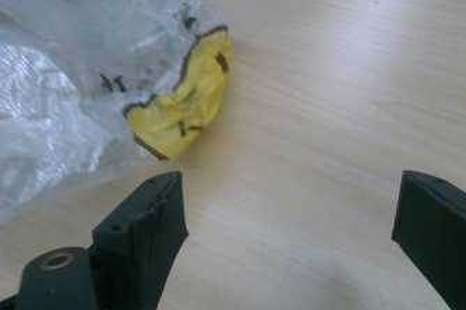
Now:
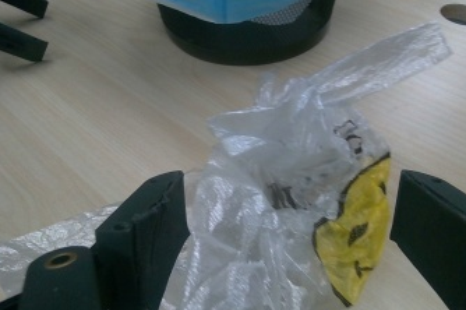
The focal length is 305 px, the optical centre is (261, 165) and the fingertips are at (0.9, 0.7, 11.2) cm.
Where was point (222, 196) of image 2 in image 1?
out of view
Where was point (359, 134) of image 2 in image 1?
[194, 16]
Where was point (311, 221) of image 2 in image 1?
[138, 100]
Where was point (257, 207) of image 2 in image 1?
[35, 66]
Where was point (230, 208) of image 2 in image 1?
out of view
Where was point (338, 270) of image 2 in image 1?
[159, 134]
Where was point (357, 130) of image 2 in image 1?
[191, 11]
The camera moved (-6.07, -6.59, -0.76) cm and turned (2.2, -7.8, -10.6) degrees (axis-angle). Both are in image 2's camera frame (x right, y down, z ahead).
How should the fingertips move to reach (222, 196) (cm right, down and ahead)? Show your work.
In image 1: out of view, so can't triangulate
Depth by eye ~ 13.5 cm
Right of the camera = (x - centre x) * depth / focal length = (222 - 261) * 13.5 / 305 = -1.7 cm
Down from the camera = (y - centre y) * depth / focal length = (196 - 165) * 13.5 / 305 = 1.4 cm
Offset = (right, down, depth) - fingertips = (-1.7, 1.4, 13.5) - (0.9, 0.7, 11.2) = (-2.6, 0.7, 2.3) cm
Would the fingertips close on that exact spot? no
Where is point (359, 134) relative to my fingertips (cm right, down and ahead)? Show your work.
In image 1: (194, 16)
Lens distortion: small
With the camera's turn undone = (194, 16) rotated by (-2.2, 7.8, 10.6) degrees = (263, 27)
Parallax in y = 27 - 134 = -107 px
Pixels from centre = 27 - 165 = -138 px
Depth = (focal length * move down - pixels from centre * move ahead) / parallax = (305 * (-6.59) - (-138) * (-0.76)) / (-107) = (-2009.95 - 104.88) / (-107) = -2114.83 / (-107) = 19.8 cm
Right of the camera = (x - centre x) * depth / focal length = (359 - 261) * 19.8 / 305 = 6.4 cm
Down from the camera = (y - centre y) * depth / focal length = (134 - 165) * 19.8 / 305 = -2.0 cm
Offset = (right, down, depth) - fingertips = (6.4, -2.0, 19.8) - (0.9, 0.7, 11.2) = (5.5, -2.7, 8.6) cm
Would the fingertips close on that exact spot? no
